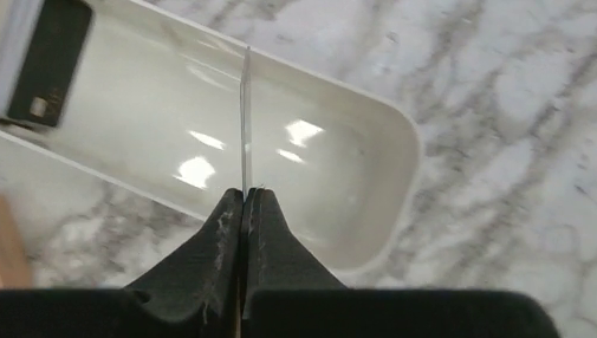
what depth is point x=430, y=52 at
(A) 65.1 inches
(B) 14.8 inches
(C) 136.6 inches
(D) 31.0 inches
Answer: (B)
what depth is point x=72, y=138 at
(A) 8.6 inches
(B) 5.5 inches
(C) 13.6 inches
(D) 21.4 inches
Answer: (C)
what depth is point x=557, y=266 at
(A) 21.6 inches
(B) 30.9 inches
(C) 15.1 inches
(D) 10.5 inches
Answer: (C)
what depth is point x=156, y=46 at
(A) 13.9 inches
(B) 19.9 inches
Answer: (A)
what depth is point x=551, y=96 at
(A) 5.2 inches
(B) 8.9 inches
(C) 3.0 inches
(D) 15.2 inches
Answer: (D)
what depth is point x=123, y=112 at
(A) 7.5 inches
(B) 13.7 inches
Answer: (B)
